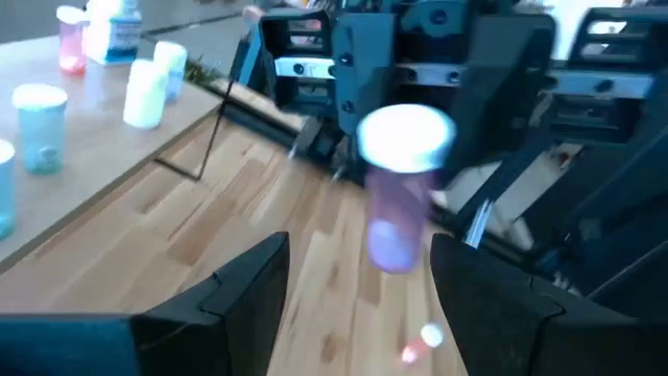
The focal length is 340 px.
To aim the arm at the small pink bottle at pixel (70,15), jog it 27.7 cm left and 10.7 cm up.
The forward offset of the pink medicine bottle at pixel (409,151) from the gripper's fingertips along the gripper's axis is 2.9 cm.
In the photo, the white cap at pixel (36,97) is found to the left of the gripper.
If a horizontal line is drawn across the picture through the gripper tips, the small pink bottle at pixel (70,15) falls above it.
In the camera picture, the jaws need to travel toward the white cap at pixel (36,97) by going up.
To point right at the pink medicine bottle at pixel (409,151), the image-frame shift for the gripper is up.
